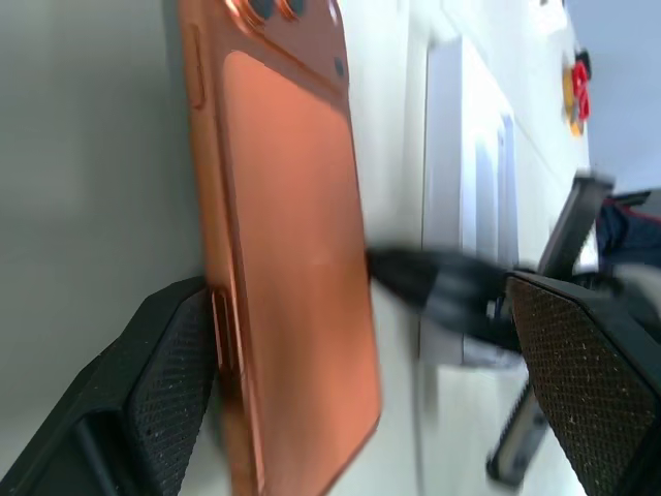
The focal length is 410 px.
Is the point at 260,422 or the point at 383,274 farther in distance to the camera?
the point at 383,274

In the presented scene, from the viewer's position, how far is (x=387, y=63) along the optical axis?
7.79 inches

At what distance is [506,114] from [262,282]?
0.883 feet

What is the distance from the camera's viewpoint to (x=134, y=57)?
0.097 metres

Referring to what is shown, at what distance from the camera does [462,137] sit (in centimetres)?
20.9

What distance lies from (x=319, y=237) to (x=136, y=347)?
0.064 meters

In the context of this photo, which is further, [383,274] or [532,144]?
[532,144]

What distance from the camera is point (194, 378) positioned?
0.252 feet

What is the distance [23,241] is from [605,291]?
0.190 m

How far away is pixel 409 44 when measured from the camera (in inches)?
8.66

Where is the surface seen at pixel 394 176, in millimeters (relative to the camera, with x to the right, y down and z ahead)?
(30, -35, 194)

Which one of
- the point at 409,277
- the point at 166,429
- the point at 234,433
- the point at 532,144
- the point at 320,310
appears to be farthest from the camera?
the point at 532,144

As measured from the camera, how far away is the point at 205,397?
0.270 feet

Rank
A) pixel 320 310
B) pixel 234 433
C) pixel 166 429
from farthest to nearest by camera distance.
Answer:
pixel 320 310
pixel 234 433
pixel 166 429

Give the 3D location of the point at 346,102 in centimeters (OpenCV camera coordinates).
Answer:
(0.5, -5.2, 14.3)

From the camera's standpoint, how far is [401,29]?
0.213 meters

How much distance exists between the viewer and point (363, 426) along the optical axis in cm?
12.9

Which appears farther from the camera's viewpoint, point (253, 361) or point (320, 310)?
point (320, 310)

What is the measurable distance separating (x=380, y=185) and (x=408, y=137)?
0.043m

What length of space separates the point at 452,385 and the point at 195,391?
0.179m

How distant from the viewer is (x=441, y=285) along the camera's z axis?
0.481ft

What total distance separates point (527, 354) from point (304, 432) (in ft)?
0.184

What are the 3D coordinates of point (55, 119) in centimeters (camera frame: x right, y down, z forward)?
(-5.6, -2.7, 8.2)
